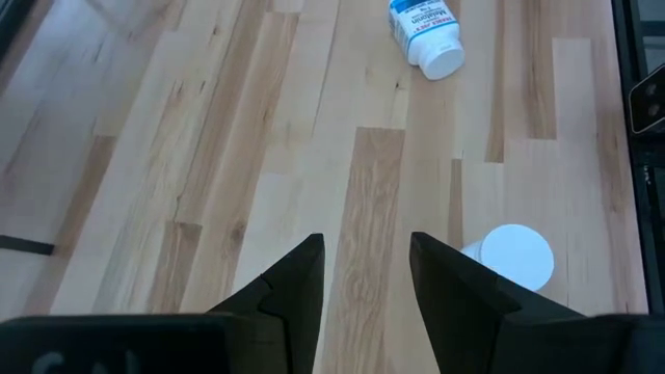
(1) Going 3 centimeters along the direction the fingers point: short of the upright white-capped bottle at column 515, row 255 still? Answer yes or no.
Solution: yes
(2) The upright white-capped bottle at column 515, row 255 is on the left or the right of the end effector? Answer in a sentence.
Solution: With respect to the fingers, the upright white-capped bottle at column 515, row 255 is located on the right.
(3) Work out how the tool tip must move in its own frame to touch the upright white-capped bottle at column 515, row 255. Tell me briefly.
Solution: You'd move 9.2 centimeters right, 4.4 centimeters down and 7.0 centimeters forward.
